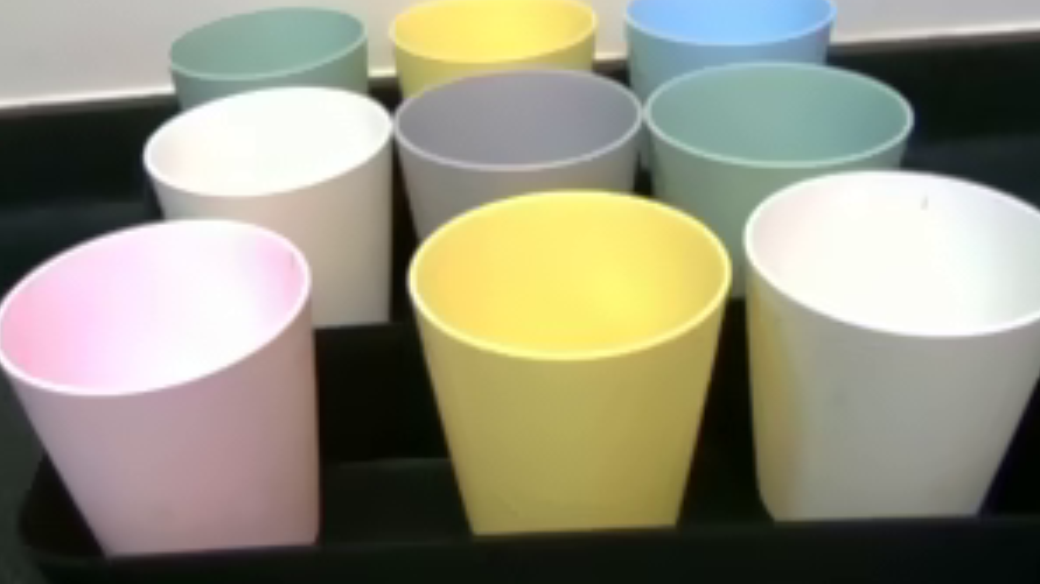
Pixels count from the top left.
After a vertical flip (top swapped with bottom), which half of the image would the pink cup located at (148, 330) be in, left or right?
left
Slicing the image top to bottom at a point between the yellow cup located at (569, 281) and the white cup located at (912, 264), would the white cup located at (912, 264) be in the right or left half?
right
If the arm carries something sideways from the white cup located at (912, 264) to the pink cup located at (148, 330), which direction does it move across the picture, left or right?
left
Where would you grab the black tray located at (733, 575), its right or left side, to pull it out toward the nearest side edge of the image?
right
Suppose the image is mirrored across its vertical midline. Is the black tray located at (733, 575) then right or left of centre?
left
